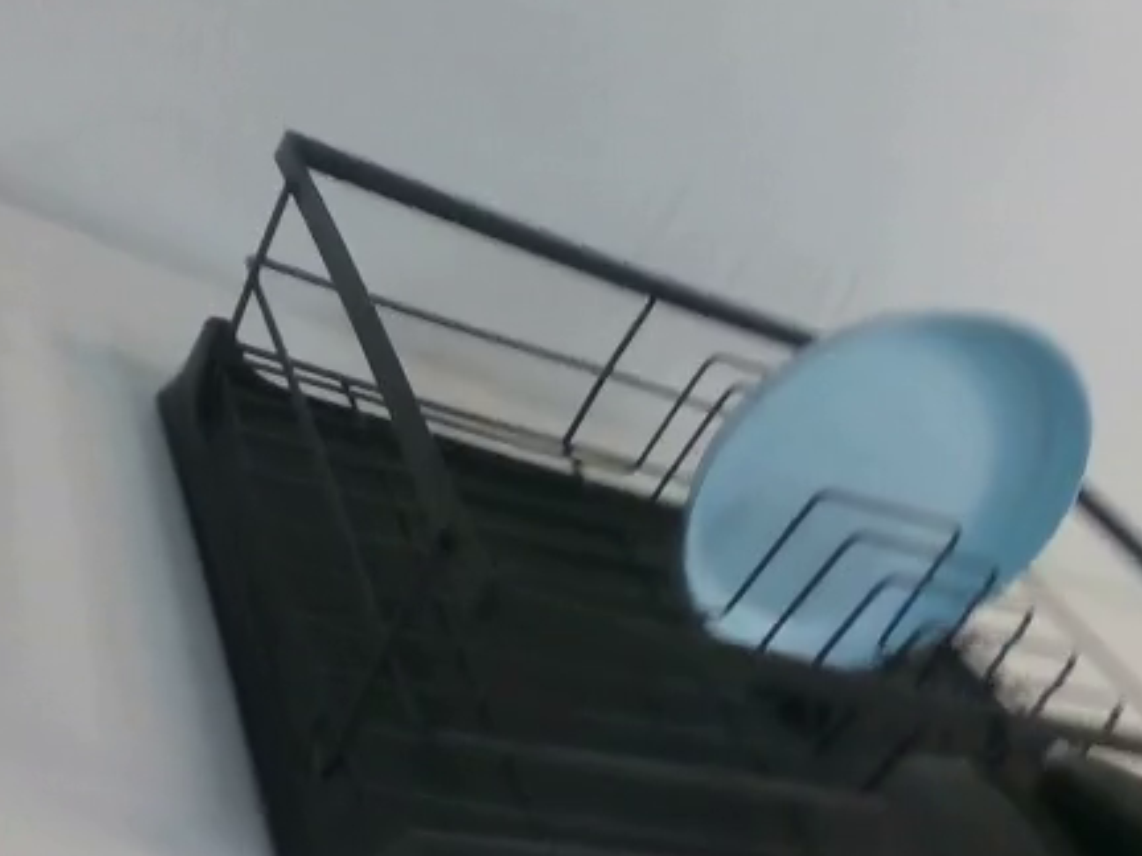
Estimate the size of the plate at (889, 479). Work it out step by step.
Real size ≈ 17.8 cm
Edge pixels: (710, 624), (1053, 347)
Apparent size = √((1053 − 710)² + (624 − 347)²) = 441 px
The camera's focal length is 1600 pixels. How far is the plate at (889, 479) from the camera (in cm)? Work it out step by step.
Distance from the camera = focal length × real size / apparent size = 1600 × 17.8 / 441 = 64.6 cm
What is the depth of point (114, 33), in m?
0.70
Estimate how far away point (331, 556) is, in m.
0.58
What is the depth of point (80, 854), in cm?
44.3
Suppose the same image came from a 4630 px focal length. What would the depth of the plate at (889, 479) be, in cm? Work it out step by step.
Distance from the camera = focal length × real size / apparent size = 4630 × 17.8 / 441 = 186.9 cm
